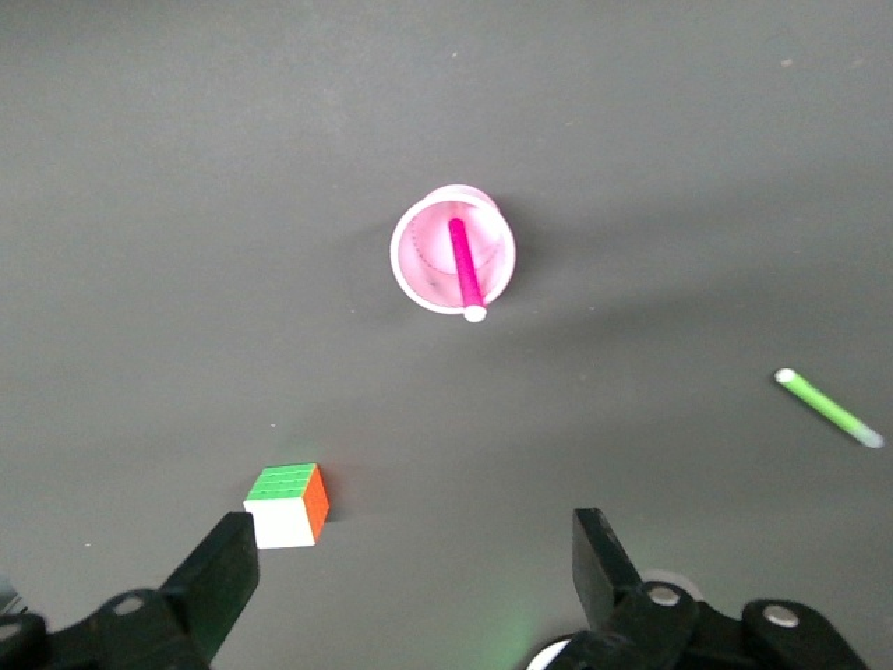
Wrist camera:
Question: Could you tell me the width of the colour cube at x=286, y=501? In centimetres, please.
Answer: ~8.7 cm.

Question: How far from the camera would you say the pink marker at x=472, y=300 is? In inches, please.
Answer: ~15.6 in.

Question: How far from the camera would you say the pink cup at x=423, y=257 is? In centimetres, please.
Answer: ~49.1 cm.

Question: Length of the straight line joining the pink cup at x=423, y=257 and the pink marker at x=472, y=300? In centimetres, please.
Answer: ~11.4 cm.

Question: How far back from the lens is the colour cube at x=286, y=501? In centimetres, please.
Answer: ~53.5 cm.

